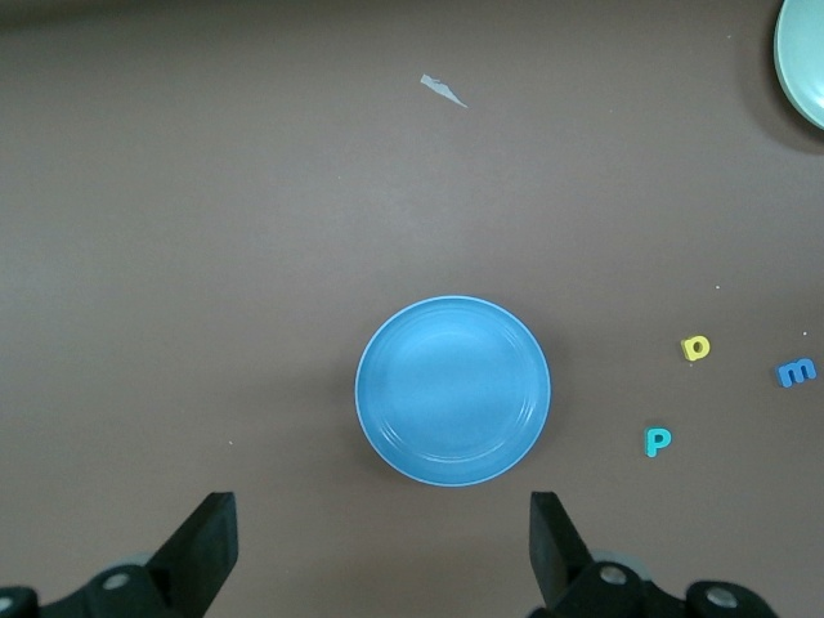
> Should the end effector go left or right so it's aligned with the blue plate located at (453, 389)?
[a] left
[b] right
[b] right
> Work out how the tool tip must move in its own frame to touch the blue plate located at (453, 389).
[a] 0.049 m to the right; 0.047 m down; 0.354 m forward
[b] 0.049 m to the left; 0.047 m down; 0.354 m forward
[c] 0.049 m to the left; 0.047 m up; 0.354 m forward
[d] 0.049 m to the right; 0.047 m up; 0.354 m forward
[a] 0.049 m to the right; 0.047 m down; 0.354 m forward
